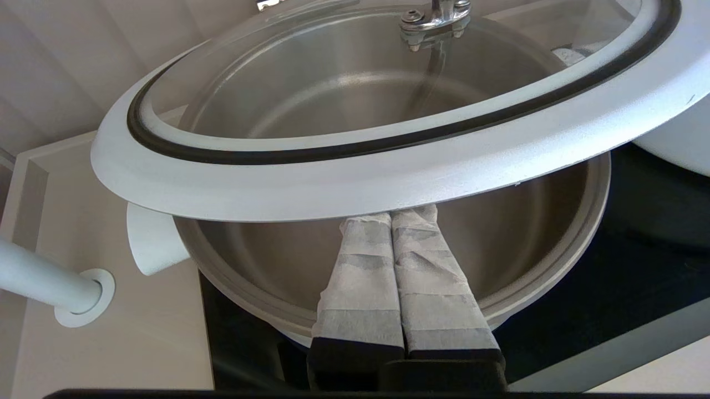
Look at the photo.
<question>what depth is point (622, 270) at
Measure in inches.</question>
<answer>13.0 inches.</answer>
<question>what depth is point (541, 332) at
Measure in inches.</question>
<answer>12.1 inches.</answer>
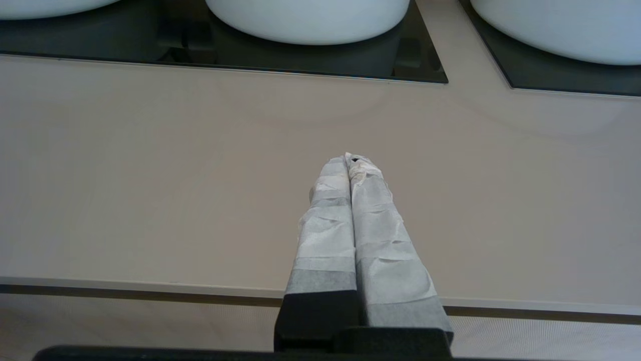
<question>what depth is point (524, 219) at
Measure in inches.</question>
<answer>10.8 inches.</answer>
<question>what depth is point (196, 228) at
Measure in inches.</question>
<answer>9.9 inches.</answer>
